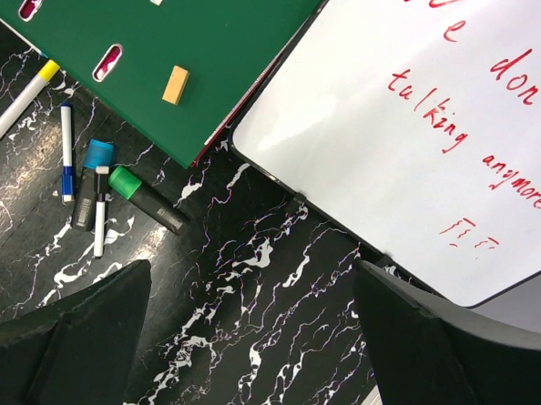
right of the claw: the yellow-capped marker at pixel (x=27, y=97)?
no
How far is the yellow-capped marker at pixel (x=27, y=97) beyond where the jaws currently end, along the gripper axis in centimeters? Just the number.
27.5
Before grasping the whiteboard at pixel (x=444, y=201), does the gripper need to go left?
no
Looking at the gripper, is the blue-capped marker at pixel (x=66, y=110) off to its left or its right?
left
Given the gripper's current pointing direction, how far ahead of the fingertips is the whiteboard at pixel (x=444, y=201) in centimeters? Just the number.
19.6
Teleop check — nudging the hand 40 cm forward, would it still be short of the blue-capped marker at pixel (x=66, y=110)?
no
